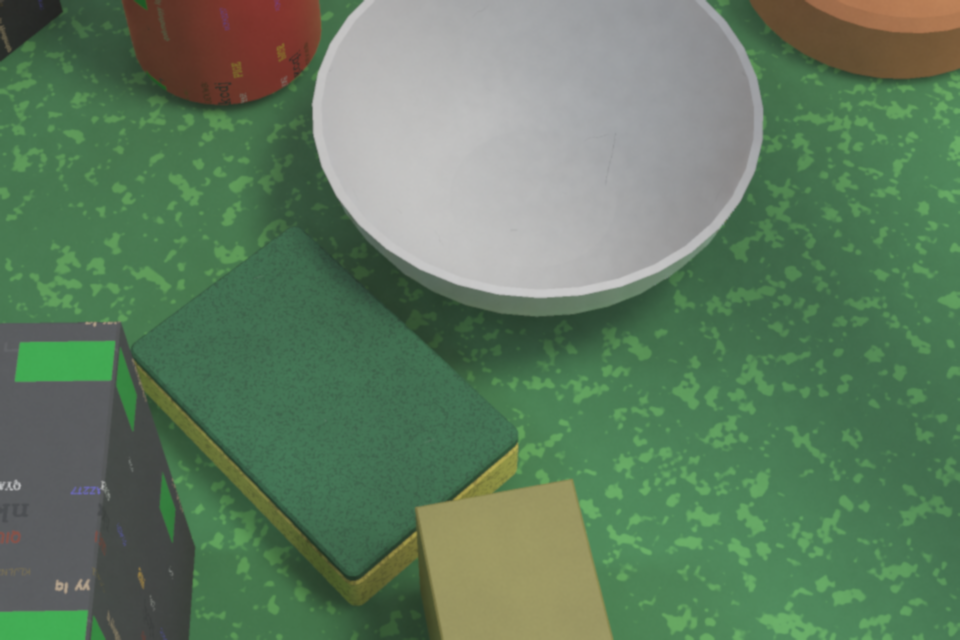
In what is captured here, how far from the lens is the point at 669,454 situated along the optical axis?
602mm

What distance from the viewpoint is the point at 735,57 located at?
2.031ft

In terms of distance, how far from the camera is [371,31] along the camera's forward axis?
634mm

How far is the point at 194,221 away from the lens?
650 mm

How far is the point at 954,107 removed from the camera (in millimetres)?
679

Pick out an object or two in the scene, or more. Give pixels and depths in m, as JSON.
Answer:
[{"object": "bowl", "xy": [538, 143], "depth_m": 0.664}]

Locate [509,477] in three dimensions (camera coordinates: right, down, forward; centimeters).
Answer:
(1.0, 5.3, 59.4)

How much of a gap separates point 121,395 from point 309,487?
11.9 centimetres

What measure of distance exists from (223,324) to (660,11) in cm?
19.7

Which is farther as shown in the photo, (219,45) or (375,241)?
(219,45)

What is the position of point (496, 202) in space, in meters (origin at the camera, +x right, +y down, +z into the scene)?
(0.006, -0.043, 0.650)

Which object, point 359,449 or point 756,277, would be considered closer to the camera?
point 359,449

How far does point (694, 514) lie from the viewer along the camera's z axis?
590 millimetres

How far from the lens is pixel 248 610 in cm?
57.2

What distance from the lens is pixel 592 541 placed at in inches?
23.03

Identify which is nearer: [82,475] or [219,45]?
[82,475]

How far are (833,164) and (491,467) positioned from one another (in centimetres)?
19.0
